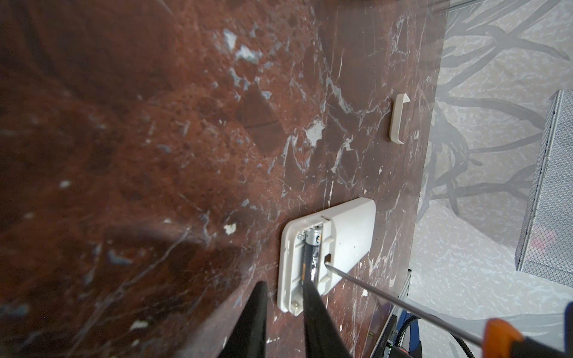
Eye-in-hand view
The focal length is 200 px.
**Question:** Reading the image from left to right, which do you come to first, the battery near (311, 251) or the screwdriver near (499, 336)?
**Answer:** The battery.

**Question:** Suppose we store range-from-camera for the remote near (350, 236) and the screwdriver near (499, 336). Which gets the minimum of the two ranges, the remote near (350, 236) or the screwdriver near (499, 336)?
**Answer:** The screwdriver.

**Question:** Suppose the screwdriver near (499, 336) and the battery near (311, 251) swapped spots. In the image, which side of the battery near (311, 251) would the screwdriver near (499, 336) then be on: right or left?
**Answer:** Left.

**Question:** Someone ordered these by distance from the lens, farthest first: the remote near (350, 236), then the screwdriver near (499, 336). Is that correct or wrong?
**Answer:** Correct.

